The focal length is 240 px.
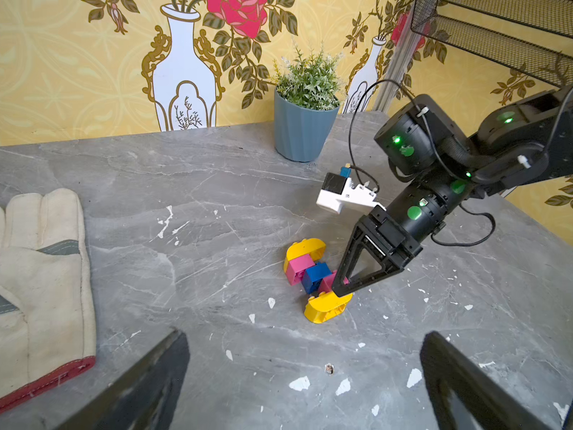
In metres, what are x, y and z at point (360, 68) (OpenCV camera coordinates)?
(0.234, -0.429, 0.730)

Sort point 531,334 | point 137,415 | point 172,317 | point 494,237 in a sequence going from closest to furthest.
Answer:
point 137,415
point 172,317
point 531,334
point 494,237

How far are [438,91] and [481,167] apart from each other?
66.9 centimetres

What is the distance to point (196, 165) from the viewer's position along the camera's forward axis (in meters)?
0.470

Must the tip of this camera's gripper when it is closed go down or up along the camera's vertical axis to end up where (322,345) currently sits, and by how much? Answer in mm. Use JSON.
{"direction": "down", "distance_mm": 98}

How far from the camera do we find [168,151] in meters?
0.484

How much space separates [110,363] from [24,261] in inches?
5.83

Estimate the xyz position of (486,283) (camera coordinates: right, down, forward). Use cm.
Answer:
(34.3, 11.0, 39.3)

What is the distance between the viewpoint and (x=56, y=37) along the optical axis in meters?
0.382

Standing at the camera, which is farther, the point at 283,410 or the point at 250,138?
the point at 250,138

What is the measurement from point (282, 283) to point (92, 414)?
10.87 inches

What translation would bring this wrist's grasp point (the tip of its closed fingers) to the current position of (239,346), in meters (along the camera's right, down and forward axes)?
(-0.058, 0.089, 0.180)

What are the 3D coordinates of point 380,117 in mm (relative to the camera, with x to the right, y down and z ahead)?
(330, -319, 810)

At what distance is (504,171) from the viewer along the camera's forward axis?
19.6 centimetres

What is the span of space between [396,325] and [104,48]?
2.011 ft

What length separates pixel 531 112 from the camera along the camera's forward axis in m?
0.200

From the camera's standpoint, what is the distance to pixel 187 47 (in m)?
0.474

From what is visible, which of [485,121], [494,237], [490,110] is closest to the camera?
[485,121]

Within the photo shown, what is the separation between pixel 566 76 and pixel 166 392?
0.842 metres

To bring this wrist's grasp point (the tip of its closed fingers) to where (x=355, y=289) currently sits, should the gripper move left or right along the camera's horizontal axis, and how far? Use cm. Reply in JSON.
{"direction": "right", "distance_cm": 7.1}

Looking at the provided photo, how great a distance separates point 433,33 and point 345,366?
856 mm

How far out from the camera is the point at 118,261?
32.0cm

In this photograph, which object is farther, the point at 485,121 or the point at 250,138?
the point at 250,138

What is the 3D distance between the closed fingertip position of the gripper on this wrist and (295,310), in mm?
226

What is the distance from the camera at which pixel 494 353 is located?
1.033ft

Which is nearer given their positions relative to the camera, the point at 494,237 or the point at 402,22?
the point at 494,237

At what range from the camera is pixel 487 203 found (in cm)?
56.1
